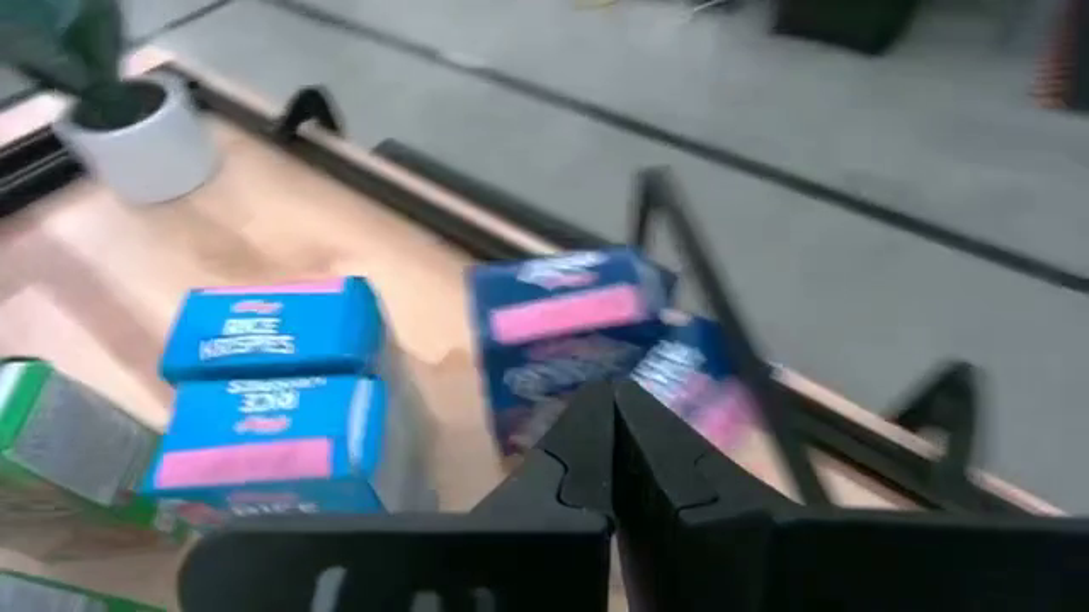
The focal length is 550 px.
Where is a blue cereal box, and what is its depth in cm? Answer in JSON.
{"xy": [569, 325], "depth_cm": 17.7}
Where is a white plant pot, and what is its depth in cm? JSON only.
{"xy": [153, 158], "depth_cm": 48.2}
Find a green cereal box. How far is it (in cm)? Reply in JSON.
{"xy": [77, 447], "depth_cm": 21.2}
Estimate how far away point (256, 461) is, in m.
0.156
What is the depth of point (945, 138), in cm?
186.8
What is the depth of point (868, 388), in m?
1.290
